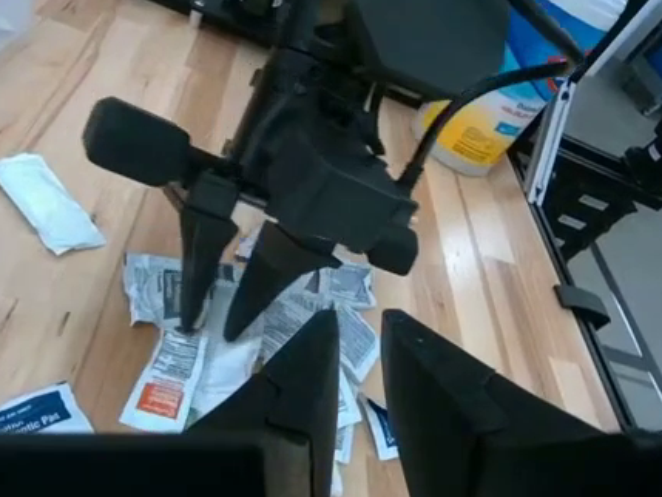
Relative to the camera, the single white packet at pixel [47, 202] sits at a depth of twelve inches.
Relative to the camera, the surface at [76, 116] sits at a depth of fifteen inches.
Relative to the camera, the surface at [193, 224] sits at a depth of ten inches.
Relative to the camera, the surface at [511, 323] sits at a depth of seventeen inches.
Relative to the camera, the surface at [388, 185] sits at a depth of eight inches.
